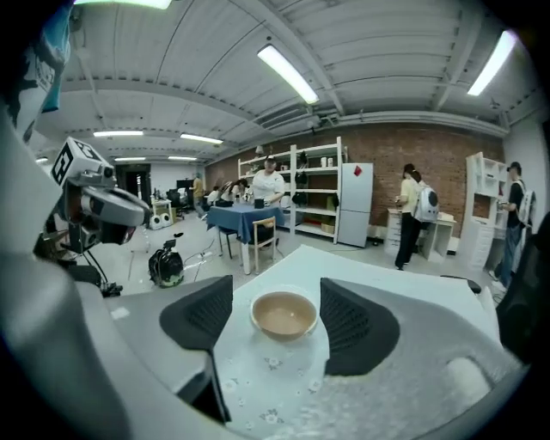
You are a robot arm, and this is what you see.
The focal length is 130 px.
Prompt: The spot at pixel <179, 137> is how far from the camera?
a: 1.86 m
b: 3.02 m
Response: b: 3.02 m

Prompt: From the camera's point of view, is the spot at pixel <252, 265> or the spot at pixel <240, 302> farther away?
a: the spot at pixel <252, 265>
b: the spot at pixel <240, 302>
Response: a: the spot at pixel <252, 265>

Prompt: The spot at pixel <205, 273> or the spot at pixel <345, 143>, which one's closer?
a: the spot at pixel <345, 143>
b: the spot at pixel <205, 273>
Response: b: the spot at pixel <205, 273>

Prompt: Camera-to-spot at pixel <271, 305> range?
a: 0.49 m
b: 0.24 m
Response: b: 0.24 m

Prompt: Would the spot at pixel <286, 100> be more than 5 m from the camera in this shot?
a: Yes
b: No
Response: b: No

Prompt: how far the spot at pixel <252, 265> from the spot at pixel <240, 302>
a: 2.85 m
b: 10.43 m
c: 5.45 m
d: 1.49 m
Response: d: 1.49 m

